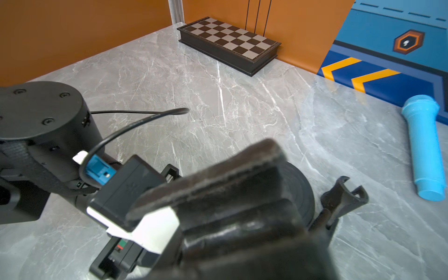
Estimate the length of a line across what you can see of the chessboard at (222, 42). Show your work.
Actual size ≈ 32.1 cm
Edge pixels: (181, 26), (269, 61)
Apparent size = √((269 − 181)² + (61 − 26)²) = 95 px
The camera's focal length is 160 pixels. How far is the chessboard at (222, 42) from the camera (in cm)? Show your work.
Depth = focal length × actual size / apparent size = 160 × 32.1 / 95 = 54.1 cm
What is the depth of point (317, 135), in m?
0.327
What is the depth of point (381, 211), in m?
0.241
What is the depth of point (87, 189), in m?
0.151
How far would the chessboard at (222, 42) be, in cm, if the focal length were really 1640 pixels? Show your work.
Depth = focal length × actual size / apparent size = 1640 × 32.1 / 95 = 554.1 cm
